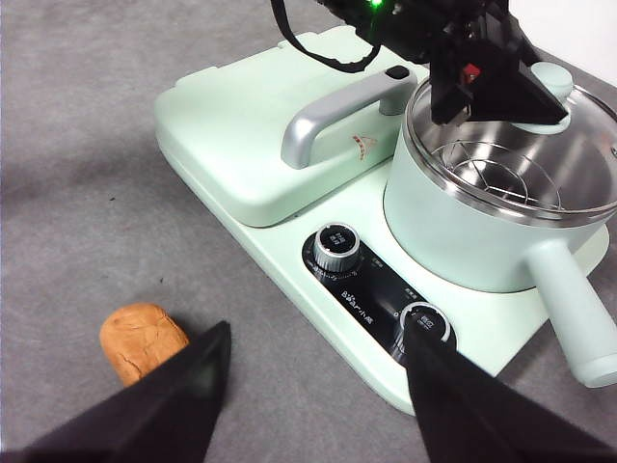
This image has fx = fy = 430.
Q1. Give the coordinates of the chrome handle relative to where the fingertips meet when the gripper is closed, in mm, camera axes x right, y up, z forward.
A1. (62, 147, 234)

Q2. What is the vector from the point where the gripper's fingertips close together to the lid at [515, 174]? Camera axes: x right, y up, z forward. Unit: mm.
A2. (158, 74, 225)

